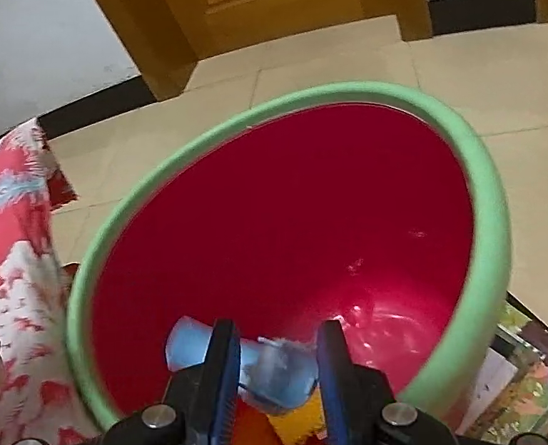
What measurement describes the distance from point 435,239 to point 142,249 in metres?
0.213

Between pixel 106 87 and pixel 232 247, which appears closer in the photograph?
pixel 232 247

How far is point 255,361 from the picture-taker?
11.9 centimetres

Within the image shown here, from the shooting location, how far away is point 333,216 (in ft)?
1.164

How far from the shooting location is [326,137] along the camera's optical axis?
29.8 cm

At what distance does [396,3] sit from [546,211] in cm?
76.9

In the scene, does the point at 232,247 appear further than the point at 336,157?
Yes

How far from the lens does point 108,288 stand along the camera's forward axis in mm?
270

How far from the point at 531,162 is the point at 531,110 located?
0.177 metres

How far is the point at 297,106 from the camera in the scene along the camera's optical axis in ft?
0.955

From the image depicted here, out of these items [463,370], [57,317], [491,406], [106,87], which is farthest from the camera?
[106,87]

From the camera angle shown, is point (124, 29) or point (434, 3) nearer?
point (434, 3)

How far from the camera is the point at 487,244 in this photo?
0.155 meters

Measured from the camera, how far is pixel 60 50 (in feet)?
4.644

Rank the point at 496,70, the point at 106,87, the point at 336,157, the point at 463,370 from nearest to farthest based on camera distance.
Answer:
1. the point at 463,370
2. the point at 336,157
3. the point at 496,70
4. the point at 106,87

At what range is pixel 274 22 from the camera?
1.463 m

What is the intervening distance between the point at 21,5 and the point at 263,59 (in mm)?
925

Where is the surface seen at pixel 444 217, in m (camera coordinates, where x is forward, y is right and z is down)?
(0.274, 0.112, -0.003)

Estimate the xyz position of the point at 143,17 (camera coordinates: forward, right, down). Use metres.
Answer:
(1.337, -0.449, -0.700)

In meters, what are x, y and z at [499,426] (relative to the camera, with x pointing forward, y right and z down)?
(0.331, 0.206, 0.186)

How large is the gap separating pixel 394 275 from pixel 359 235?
0.066 meters

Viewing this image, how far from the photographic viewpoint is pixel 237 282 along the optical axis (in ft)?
1.238

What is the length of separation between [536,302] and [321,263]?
0.479m
